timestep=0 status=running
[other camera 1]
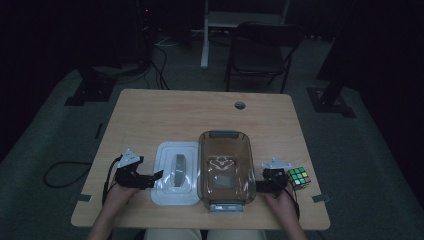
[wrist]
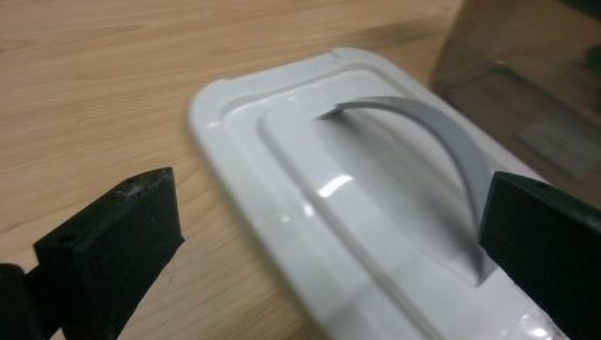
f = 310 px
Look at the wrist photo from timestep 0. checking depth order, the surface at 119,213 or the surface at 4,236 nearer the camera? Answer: surface at 119,213
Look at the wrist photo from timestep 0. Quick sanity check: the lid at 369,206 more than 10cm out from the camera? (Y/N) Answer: Y.
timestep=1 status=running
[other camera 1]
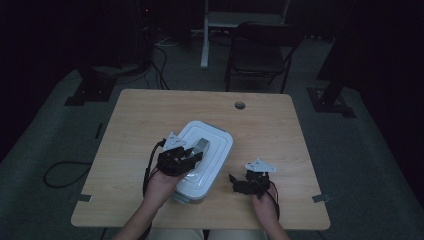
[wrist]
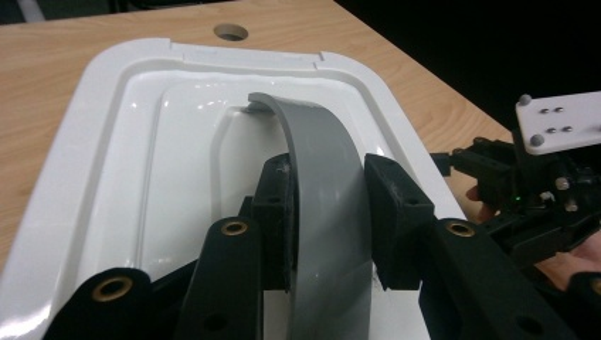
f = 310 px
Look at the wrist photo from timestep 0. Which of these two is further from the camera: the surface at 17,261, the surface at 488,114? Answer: surface at 488,114
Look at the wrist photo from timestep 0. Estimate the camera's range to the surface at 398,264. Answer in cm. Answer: 15.1
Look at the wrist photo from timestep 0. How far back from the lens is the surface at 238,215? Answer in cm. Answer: 15.6
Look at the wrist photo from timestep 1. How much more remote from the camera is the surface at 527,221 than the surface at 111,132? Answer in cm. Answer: 7.7
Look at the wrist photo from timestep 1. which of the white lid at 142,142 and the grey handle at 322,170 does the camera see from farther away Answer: white lid
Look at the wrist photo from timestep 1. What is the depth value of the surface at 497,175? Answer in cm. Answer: 23.7
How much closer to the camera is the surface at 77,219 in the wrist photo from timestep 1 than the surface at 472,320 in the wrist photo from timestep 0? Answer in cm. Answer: 5.0
